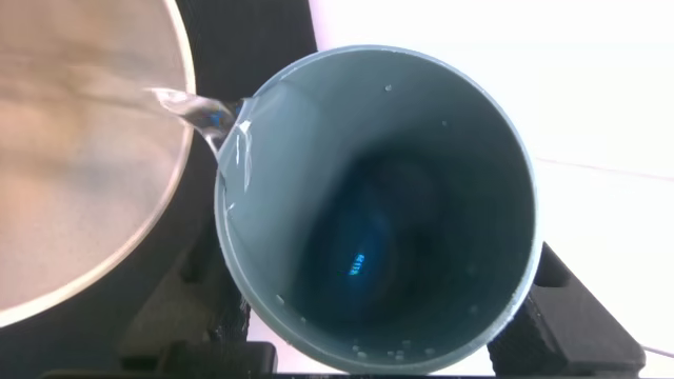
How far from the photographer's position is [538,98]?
393 millimetres

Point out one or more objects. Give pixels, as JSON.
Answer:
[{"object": "teal tumbler", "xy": [380, 211]}, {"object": "cream cup", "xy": [73, 158]}]

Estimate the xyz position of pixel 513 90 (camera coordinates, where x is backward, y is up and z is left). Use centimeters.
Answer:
(-39.6, 12.1, -20.9)

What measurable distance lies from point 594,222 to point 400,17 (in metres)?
0.338

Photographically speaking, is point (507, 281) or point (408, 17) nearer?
point (507, 281)

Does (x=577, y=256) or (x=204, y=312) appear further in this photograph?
(x=577, y=256)

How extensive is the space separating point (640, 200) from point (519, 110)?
0.178m

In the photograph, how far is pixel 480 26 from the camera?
14.56 inches

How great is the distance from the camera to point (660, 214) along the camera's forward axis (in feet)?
1.300

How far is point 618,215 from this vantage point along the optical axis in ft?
1.331

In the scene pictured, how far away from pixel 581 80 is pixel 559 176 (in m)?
0.116

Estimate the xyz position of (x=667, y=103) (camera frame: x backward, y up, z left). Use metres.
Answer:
(-0.358, 0.095, -0.352)

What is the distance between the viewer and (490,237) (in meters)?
0.090

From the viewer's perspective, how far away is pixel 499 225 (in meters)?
0.086

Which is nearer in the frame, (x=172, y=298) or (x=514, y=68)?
(x=172, y=298)

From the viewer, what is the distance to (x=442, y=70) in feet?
0.264

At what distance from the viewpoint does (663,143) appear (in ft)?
1.247
